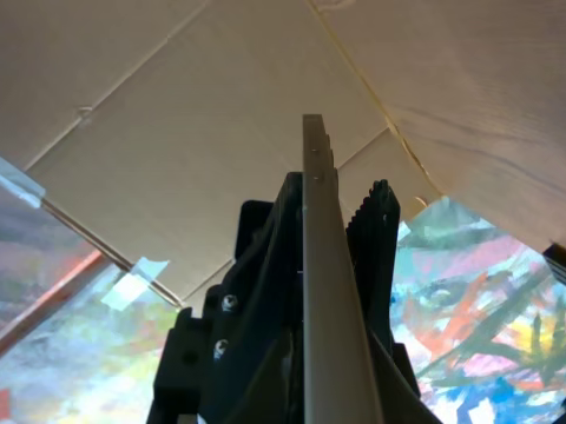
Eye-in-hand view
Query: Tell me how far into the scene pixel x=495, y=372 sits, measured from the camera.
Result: It's about 114 cm away.
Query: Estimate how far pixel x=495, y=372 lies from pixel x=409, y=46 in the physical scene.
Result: They're about 112 cm apart.
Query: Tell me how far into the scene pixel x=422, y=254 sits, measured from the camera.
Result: 91 cm from the camera.
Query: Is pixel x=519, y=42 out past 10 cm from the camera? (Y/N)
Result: Y
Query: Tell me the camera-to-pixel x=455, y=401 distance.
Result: It's roughly 115 cm from the lens.
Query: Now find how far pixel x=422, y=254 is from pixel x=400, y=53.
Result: About 57 cm, straight-line.
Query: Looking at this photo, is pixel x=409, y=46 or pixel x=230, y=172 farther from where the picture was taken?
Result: Pixel x=230, y=172 is further.
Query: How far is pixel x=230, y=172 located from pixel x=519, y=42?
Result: I get 56 cm.
